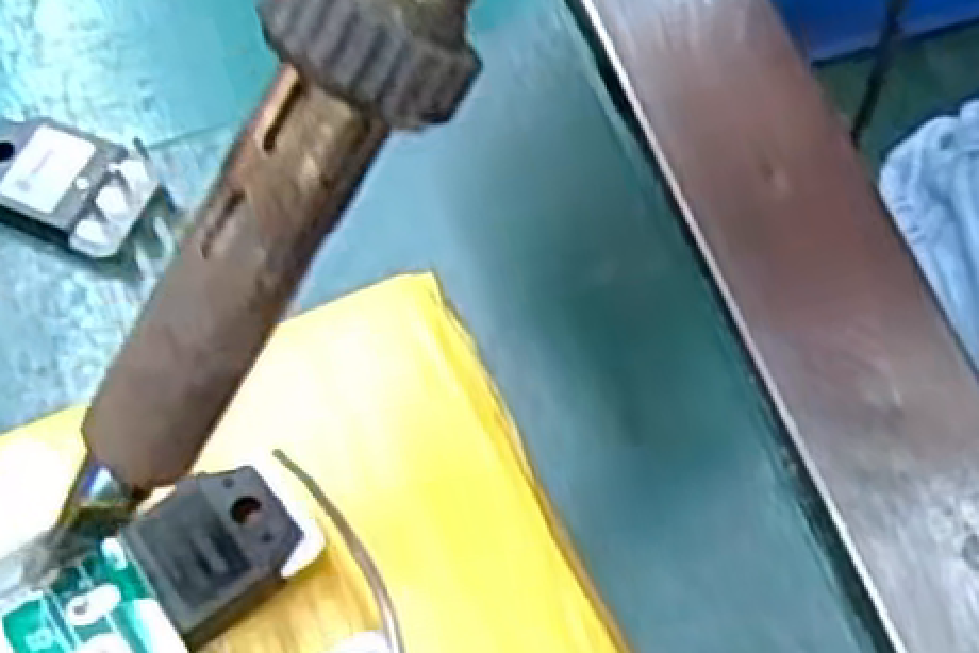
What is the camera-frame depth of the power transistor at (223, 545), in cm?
17.1
